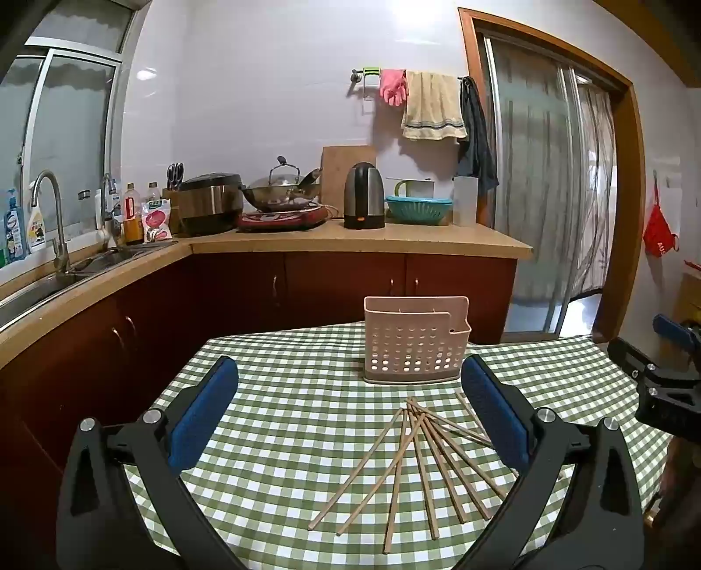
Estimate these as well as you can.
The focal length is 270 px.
1. which is nearer, the spot at pixel x=331, y=444 or the spot at pixel x=456, y=215
the spot at pixel x=331, y=444
2. What's the distance from my viewpoint to the spot at pixel x=364, y=368?
about 0.468 m
3. Estimate depth: the spot at pixel x=265, y=234.
about 0.870 m
4. From this vantage point, how far off is the spot at pixel x=441, y=335?
about 0.423 m
5. How far is the spot at pixel x=364, y=368 to the spot at pixel x=331, y=444?
about 0.162 m
6. Using depth, how far is the spot at pixel x=292, y=269 from the spot at pixel x=456, y=215?
about 0.720 m
7. What distance separates the spot at pixel x=292, y=269 from the camera?
about 0.824 m
8. is the camera less than 0.6 m away from the spot at pixel x=234, y=265
Write 1 for yes and 0 for no.
0
